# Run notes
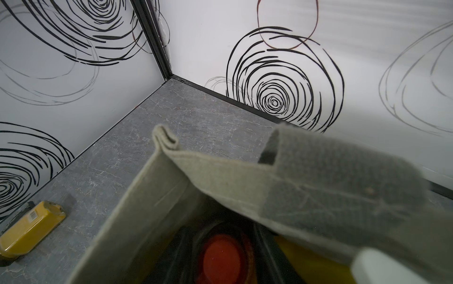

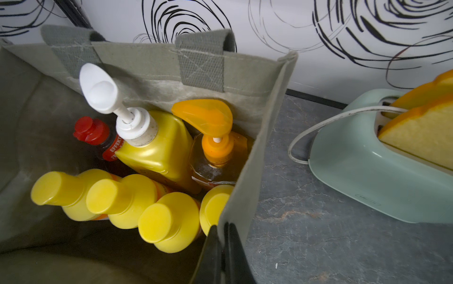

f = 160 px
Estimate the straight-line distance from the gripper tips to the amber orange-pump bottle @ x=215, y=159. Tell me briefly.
Close to 81 millimeters.
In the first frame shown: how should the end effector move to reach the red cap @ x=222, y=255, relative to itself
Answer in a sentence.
Move 0 millimeters left, 0 millimeters down and 13 millimeters back.
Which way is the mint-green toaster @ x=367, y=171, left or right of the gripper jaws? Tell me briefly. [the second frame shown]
Right for the mint-green toaster @ x=367, y=171.
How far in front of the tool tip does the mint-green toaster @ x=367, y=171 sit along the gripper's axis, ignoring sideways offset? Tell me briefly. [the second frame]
Roughly 135 millimeters.
